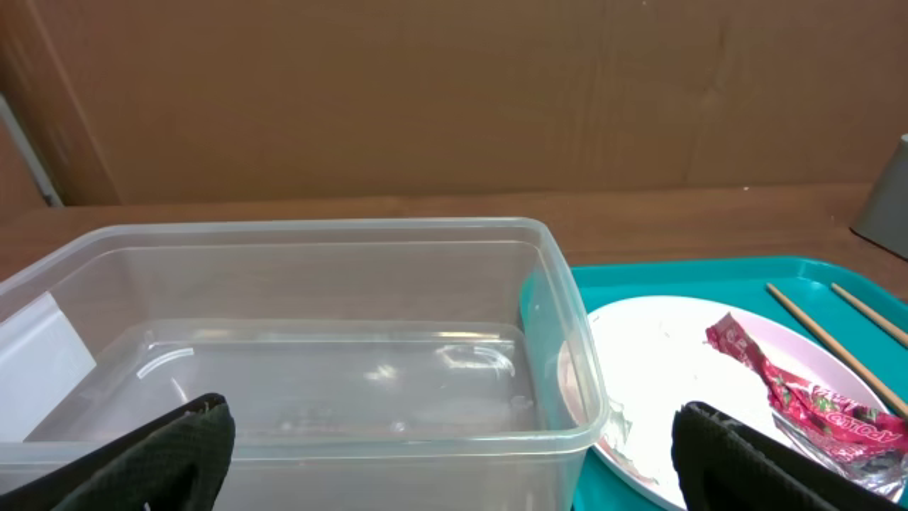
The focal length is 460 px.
[request] Which way should the round white plate at <685, 317> slide to get farther from the centre of the photo, right or left?
[reply] right
[request] Stitching this image onto the left end of a panorama, would the round white plate at <685, 317> sit nearer the stitch line than the far edge?
[reply] yes
